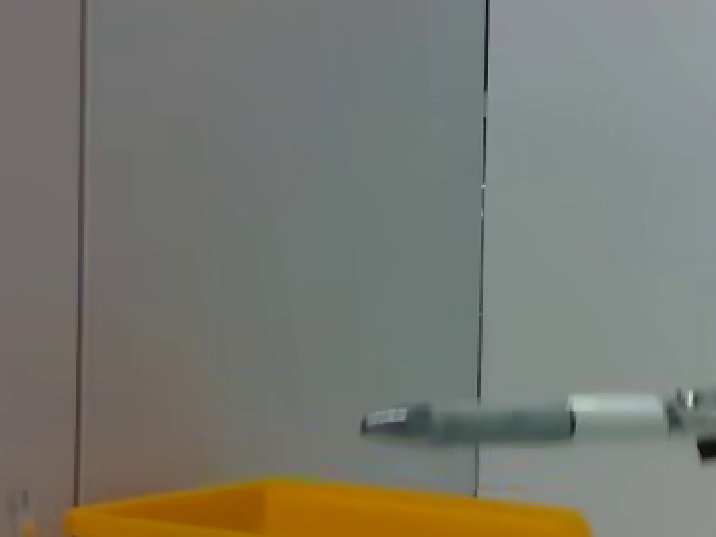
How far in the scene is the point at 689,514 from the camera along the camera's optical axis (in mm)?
806

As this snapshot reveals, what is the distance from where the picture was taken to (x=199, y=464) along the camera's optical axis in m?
0.617

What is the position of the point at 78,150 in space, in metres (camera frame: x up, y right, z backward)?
(0.053, -0.125, -0.550)

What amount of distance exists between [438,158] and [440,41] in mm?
81

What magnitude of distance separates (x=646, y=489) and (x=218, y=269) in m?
0.370

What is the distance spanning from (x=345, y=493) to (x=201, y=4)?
0.852ft

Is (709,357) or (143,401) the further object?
(709,357)

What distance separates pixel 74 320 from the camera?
0.546 meters

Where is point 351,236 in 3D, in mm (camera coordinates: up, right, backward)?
(20, -4, -741)

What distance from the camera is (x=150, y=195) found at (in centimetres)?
58.9

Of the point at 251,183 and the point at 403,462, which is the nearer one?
the point at 251,183

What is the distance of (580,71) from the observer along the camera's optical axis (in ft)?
2.825

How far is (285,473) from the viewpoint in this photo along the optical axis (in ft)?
2.230

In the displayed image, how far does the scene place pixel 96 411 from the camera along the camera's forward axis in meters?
0.557

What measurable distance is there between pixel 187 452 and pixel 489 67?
1.381 feet

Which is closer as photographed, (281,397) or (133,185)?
(133,185)

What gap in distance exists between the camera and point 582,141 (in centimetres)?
85.8
